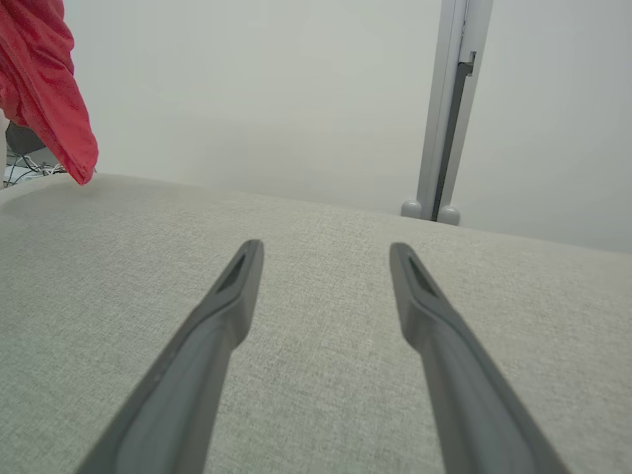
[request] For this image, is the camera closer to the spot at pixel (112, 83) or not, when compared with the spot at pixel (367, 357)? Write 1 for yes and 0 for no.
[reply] 0
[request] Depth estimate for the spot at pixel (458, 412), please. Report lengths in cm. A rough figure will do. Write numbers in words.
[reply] Six centimetres
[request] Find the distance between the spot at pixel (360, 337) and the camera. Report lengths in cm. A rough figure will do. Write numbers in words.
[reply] Twenty centimetres
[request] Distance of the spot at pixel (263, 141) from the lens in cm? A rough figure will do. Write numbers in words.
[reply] Sixty-eight centimetres
